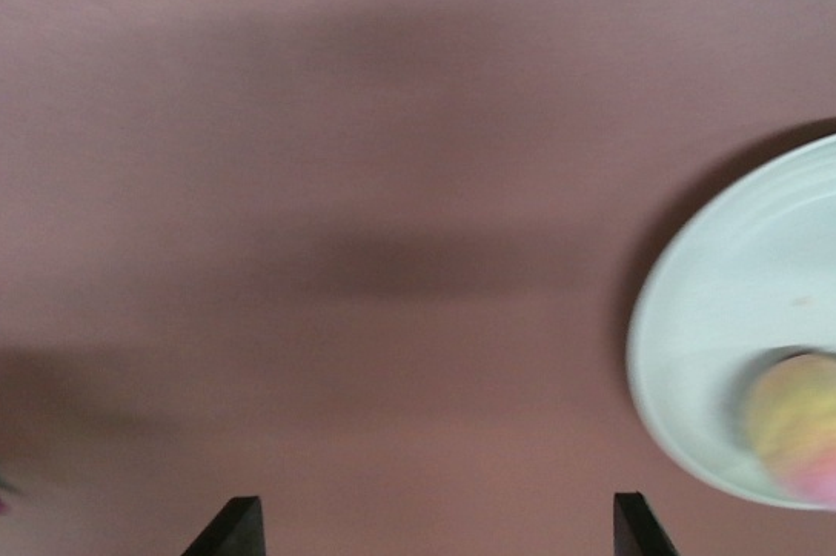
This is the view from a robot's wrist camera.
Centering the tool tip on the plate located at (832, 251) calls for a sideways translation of 18.6cm to the right.
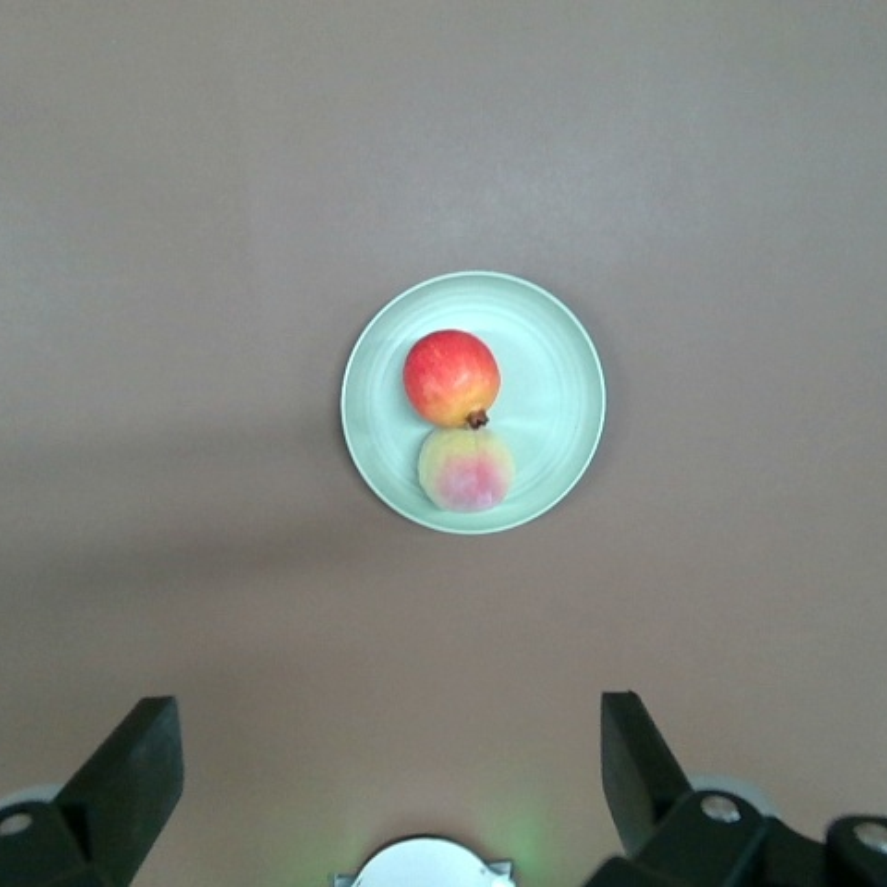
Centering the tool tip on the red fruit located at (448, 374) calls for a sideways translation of 2.2cm to the right.
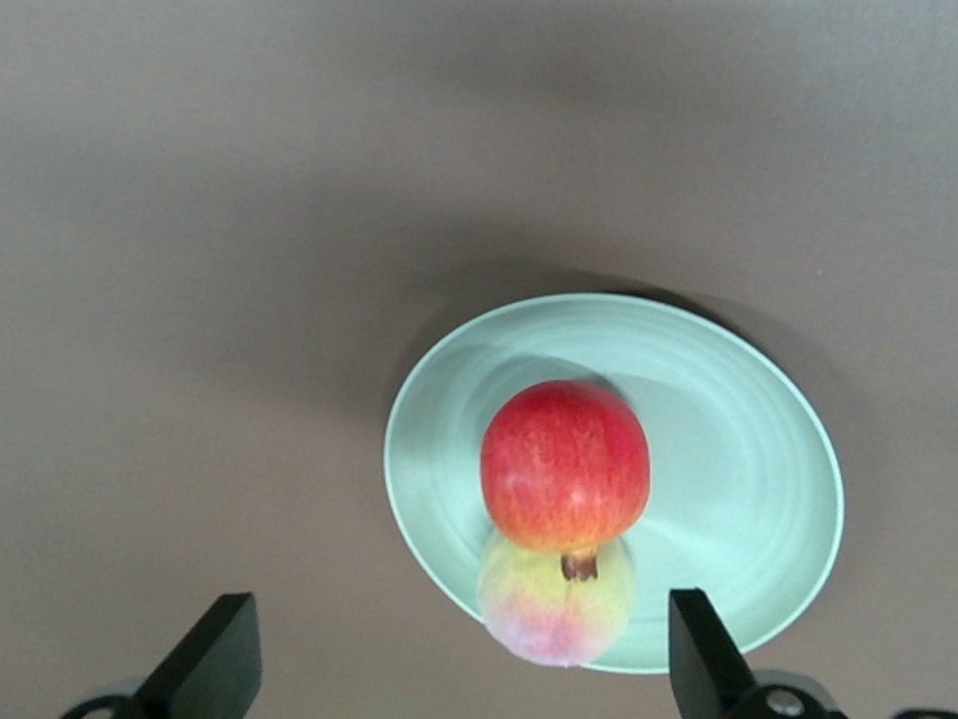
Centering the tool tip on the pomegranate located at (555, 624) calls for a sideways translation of 3.4cm to the right.
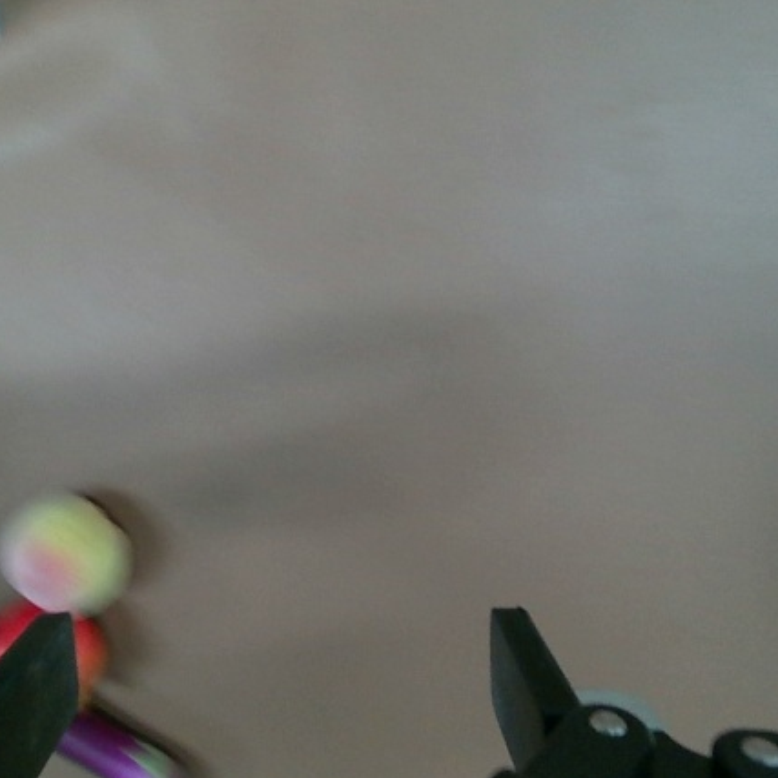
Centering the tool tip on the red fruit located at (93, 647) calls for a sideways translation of 16.2cm to the left.
